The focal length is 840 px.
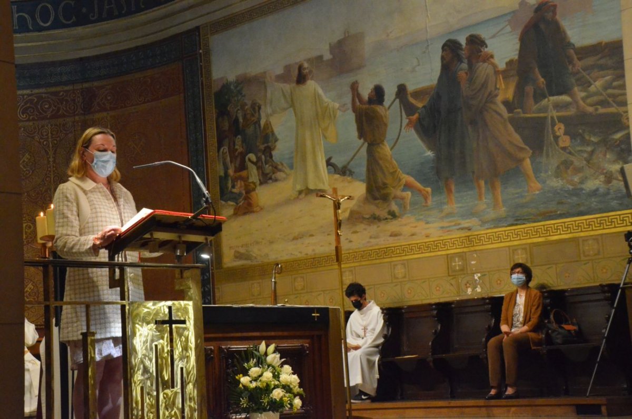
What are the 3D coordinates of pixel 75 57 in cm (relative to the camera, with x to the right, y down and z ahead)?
(-356, -224, 1236)

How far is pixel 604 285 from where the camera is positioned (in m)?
7.52

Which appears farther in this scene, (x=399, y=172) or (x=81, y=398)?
(x=399, y=172)

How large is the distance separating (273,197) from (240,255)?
2.95ft

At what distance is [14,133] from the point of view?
6.42ft

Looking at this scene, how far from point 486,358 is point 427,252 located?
1610 millimetres

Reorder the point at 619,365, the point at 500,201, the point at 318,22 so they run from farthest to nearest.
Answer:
1. the point at 318,22
2. the point at 500,201
3. the point at 619,365

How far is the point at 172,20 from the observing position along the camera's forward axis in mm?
11828

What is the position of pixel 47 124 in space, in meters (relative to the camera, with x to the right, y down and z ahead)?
(-3.91, -1.24, 12.20)

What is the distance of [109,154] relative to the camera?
3998 millimetres

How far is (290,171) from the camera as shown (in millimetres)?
10609

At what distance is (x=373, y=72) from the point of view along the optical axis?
9930 mm

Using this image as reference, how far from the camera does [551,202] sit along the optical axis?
8398mm

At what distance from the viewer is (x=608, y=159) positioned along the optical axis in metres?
8.04

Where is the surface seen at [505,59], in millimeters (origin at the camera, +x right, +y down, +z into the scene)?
(2007, -1591, 8875)

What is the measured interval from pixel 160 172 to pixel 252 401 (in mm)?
7075

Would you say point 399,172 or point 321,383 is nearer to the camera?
point 321,383

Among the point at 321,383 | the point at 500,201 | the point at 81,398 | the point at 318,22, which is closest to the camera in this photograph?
the point at 81,398

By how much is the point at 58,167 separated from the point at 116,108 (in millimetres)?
1186

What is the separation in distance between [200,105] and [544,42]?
4910mm

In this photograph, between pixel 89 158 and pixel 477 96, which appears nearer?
pixel 89 158

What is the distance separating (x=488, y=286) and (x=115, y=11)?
697cm

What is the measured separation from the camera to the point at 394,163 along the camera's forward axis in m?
9.66
